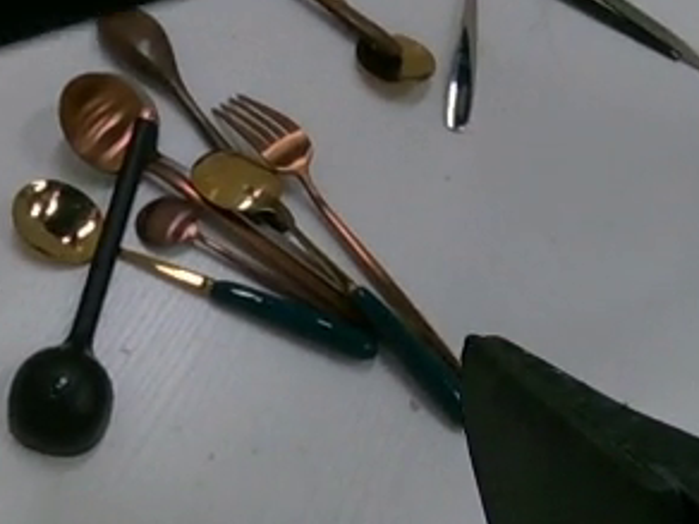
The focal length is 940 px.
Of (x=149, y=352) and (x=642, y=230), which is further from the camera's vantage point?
(x=642, y=230)

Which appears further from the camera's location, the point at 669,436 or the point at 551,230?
the point at 551,230

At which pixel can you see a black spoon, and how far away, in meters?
[75,362], 0.390 meters

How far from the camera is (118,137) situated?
1.463 feet

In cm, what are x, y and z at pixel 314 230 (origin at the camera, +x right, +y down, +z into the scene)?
(-1.9, -1.6, 47.1)

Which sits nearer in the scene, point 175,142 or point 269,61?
point 175,142

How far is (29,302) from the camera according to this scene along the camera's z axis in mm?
416

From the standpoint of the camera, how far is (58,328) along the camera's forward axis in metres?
0.41

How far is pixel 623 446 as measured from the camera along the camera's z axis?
100mm

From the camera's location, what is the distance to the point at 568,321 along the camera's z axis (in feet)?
1.60

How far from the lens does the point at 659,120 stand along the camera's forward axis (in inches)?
22.06

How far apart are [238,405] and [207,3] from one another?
0.23 meters

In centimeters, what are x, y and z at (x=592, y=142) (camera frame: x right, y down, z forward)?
(13.2, -6.6, 54.1)

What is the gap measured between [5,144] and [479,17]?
0.930 ft

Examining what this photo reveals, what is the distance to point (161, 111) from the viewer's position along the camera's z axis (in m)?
0.48

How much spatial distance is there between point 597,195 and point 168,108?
0.23m

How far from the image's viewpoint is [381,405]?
0.44 m

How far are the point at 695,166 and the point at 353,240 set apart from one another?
0.21 meters
